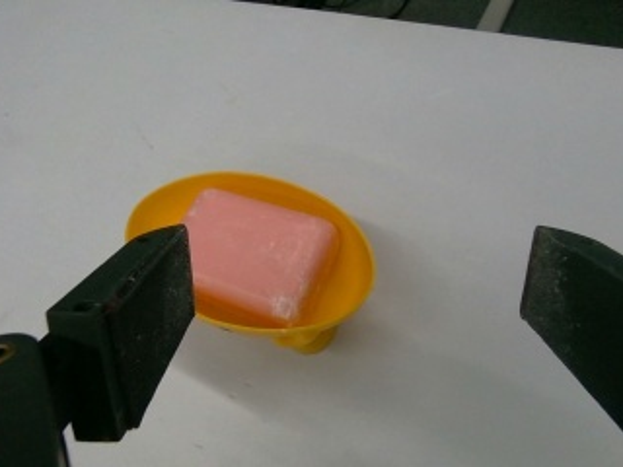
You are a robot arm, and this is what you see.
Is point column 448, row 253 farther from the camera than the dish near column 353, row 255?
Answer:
yes
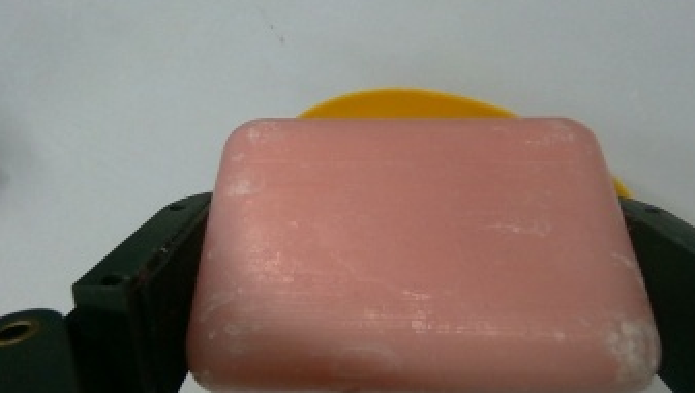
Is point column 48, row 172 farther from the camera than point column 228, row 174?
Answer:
yes
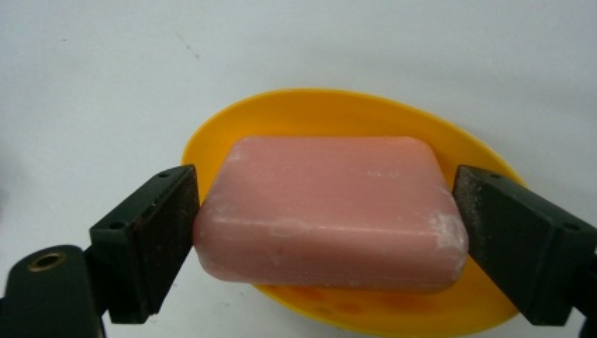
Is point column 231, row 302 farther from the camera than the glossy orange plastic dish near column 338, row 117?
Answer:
yes
